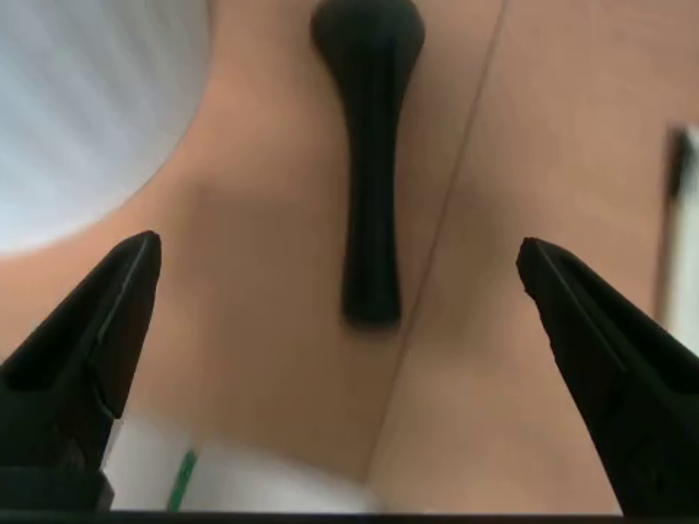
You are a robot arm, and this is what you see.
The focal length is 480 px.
Need the closer of the spot at (x=536, y=339) and the spot at (x=698, y=152) to the camera.
A. the spot at (x=698, y=152)
B. the spot at (x=536, y=339)

B

Need the closer of the spot at (x=271, y=454) and the spot at (x=689, y=74) to the camera.
A. the spot at (x=271, y=454)
B. the spot at (x=689, y=74)

A

Less than 0.38 m from the camera: is that where the spot at (x=198, y=396) is?
A. No
B. Yes

B

Is distance camera to the spot at (x=19, y=230) smaller than 0.09 m?
A. Yes
B. No

B

Depth reading at the spot at (x=348, y=370)?
A. 0.18 m
B. 0.28 m

A

